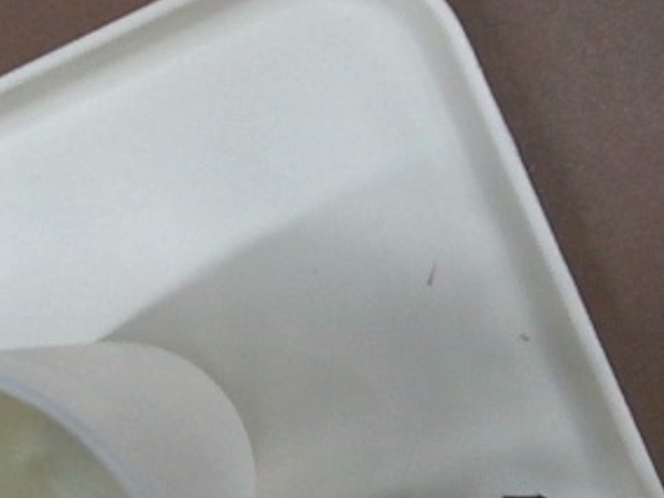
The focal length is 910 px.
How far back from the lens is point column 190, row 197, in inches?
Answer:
Approximately 7.9 in.
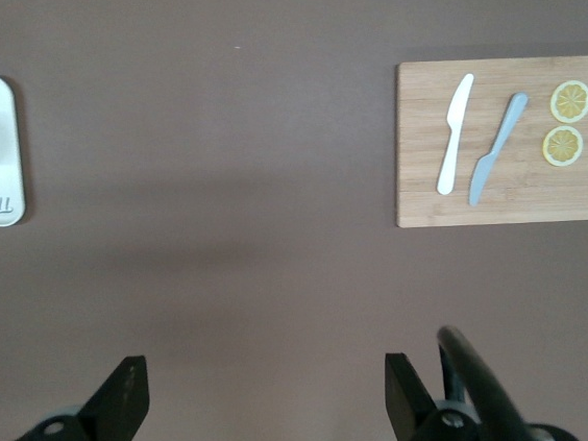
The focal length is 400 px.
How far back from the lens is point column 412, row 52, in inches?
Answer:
Approximately 22.5 in.
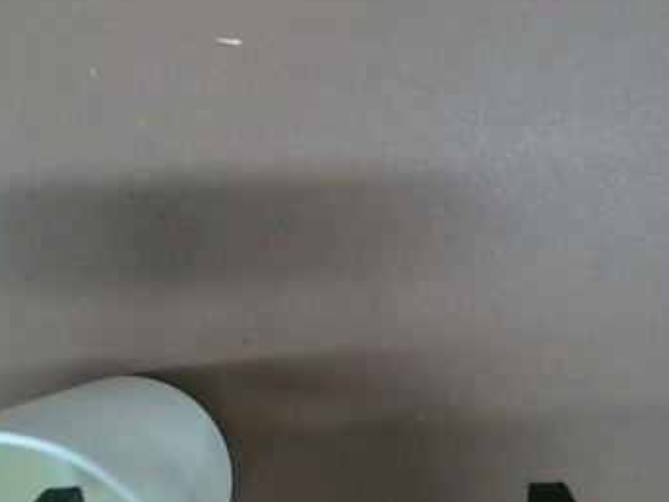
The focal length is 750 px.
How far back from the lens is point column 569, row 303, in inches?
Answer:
Approximately 7.9 in.
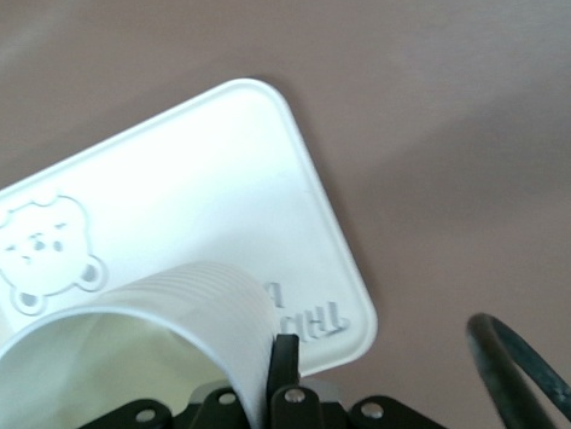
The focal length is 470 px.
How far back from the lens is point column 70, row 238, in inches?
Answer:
Approximately 15.1 in.
